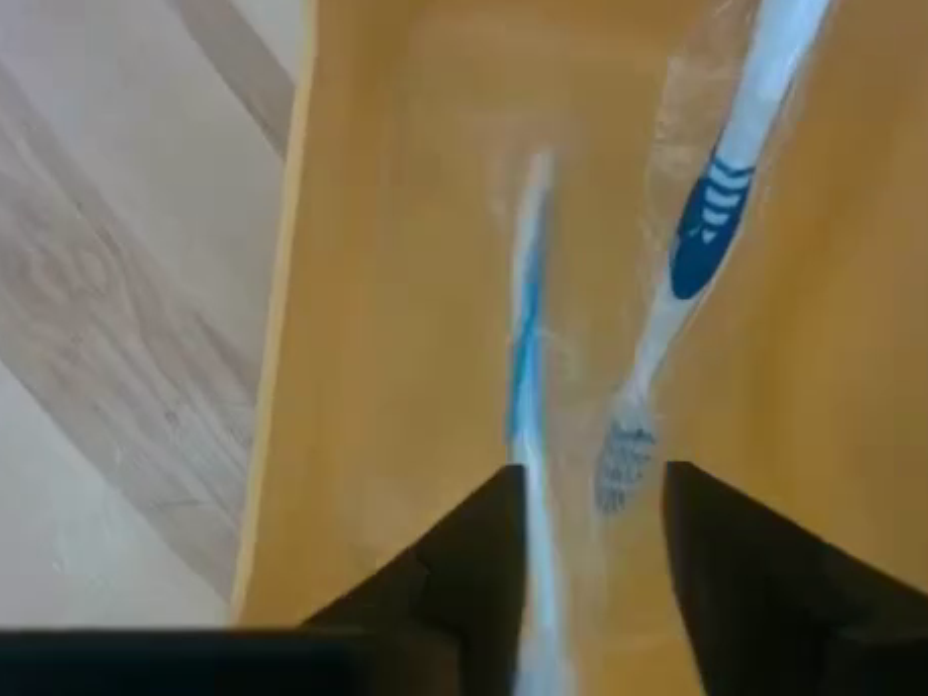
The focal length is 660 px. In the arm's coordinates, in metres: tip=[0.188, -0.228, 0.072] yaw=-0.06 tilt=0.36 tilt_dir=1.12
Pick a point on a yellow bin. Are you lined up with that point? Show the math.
Yellow bin: pixel (817, 395)
Going straight down, the gripper lands at: (537, 423)
Error right in the picture: about 0.065 m
Error up in the picture: about 0.010 m
Picture right, in the arm's axes = (cos(yaw), sin(yaw)) = (cos(-0.06), sin(-0.06)) = (0.998, -0.060)
Picture up, in the arm's axes = (-sin(yaw), cos(yaw)) = (0.060, 0.998)
Move = error right * picture right + error up * picture up = 0.065 * (0.998, -0.060) + 0.010 * (0.060, 0.998) = (0.065, 0.006) m
Target = tip + move = (0.188, -0.228) + (0.065, 0.006) = (0.253, -0.222) m
Distance to move = sqrt(0.065^2 + 0.006^2) = 0.065 m
Lined up (within 0.02 m)? 0.065 >= 0.02, so no
